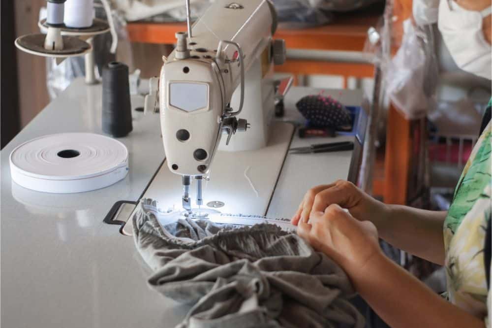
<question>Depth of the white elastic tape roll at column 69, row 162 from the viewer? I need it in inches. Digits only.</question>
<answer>64.4</answer>
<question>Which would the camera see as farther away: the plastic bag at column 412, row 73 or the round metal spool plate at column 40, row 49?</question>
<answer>plastic bag</answer>
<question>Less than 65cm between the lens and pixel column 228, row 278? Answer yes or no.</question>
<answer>No</answer>
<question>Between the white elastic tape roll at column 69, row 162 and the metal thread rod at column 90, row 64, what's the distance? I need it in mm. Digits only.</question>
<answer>414</answer>
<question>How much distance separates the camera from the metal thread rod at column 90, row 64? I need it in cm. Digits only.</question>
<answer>200.3</answer>
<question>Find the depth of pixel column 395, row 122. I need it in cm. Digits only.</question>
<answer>225.8</answer>
